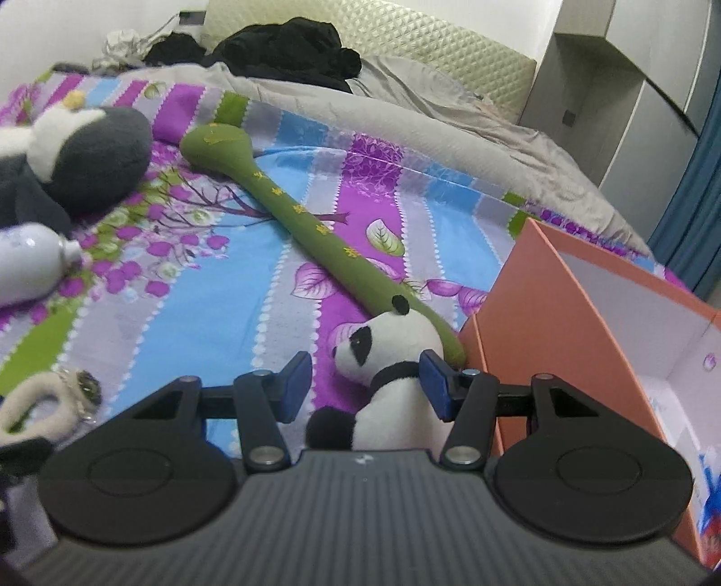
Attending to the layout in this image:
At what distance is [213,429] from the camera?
150mm

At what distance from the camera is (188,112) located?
412 mm

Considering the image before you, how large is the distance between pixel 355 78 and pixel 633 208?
179.1 centimetres

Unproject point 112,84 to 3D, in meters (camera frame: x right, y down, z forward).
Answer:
(-0.460, -0.356, 0.394)

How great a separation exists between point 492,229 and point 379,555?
452mm

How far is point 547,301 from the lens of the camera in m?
0.156

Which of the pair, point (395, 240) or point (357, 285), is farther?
point (395, 240)

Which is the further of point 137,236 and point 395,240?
point 395,240

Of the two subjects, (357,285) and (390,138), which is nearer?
(357,285)

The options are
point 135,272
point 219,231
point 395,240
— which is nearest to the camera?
point 135,272

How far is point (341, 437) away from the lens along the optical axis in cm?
15.4

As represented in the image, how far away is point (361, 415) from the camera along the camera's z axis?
0.513ft

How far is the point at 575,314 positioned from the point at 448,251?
240 mm

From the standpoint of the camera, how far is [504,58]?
1.401 m

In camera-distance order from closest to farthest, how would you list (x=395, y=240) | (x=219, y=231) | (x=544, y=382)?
(x=544, y=382) < (x=219, y=231) < (x=395, y=240)

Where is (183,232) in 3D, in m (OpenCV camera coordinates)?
(-0.167, -0.044, 0.272)

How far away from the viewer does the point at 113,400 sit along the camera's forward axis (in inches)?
5.43

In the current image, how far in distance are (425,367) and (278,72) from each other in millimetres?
806

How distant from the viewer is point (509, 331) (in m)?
0.188

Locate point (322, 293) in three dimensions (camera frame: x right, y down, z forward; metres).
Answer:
(-0.034, 0.009, 0.258)

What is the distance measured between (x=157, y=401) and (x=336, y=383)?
0.137 meters

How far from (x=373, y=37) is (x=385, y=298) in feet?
5.486

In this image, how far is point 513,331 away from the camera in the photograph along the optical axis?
0.599ft
